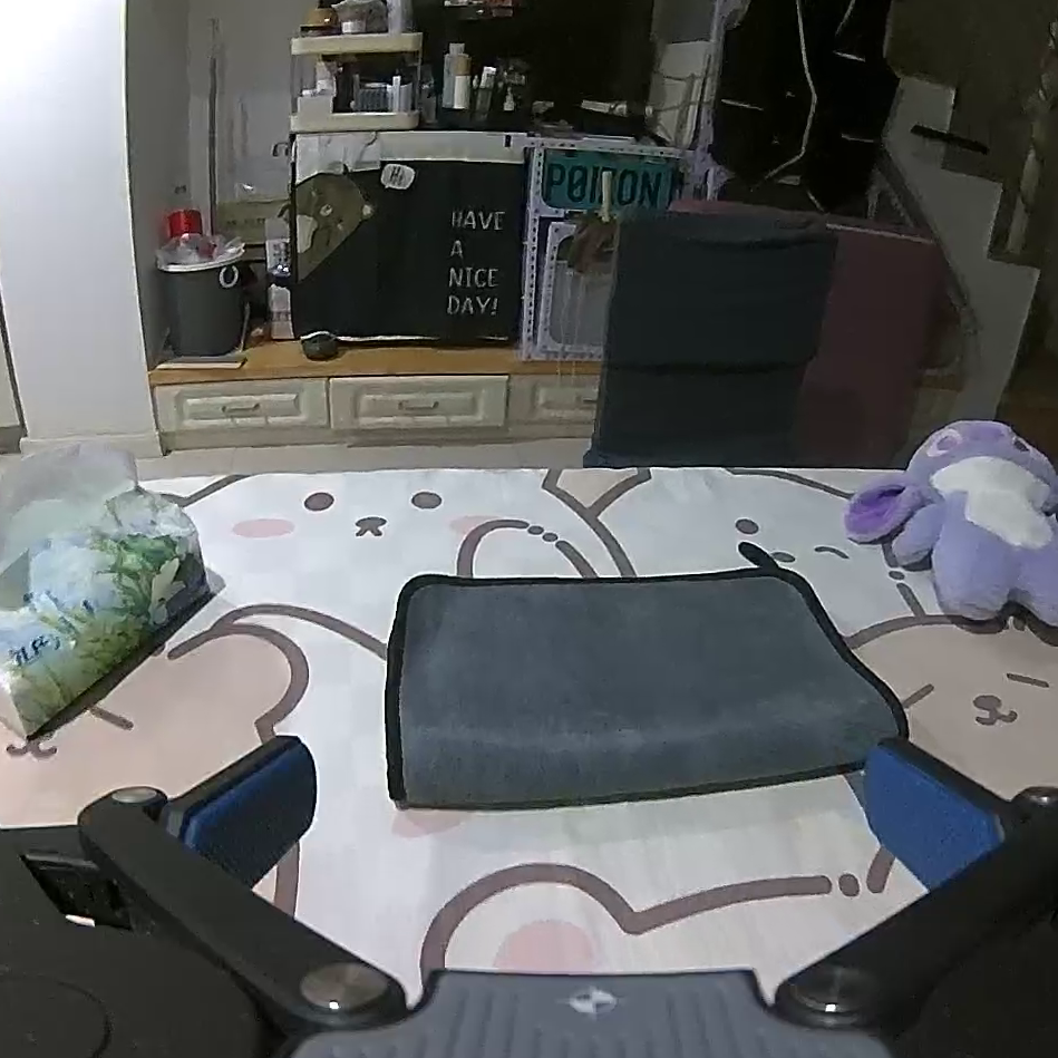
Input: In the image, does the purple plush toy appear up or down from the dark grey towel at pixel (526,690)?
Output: Up
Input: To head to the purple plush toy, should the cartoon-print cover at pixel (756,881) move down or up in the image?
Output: Up
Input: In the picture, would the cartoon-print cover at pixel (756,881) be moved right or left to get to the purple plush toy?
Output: Right
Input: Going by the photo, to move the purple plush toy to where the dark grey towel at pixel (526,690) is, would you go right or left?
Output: Left
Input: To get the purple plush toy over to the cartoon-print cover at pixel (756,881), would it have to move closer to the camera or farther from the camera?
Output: Closer
